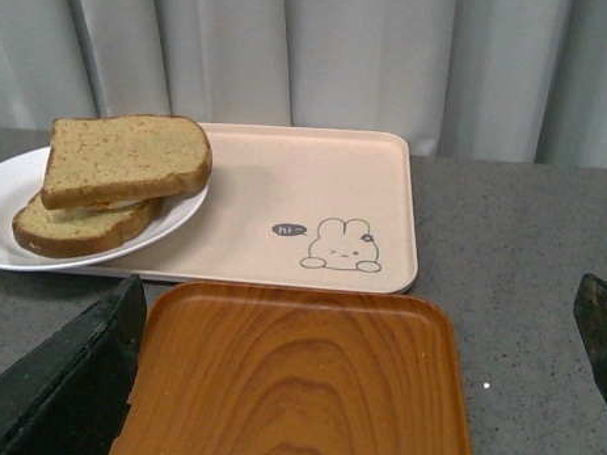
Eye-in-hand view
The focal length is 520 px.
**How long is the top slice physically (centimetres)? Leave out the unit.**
13.8

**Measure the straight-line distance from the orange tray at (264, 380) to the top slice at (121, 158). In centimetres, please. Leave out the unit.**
22.8

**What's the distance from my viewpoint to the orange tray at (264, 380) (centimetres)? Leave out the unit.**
35.2

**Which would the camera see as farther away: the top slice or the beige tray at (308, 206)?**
beige tray

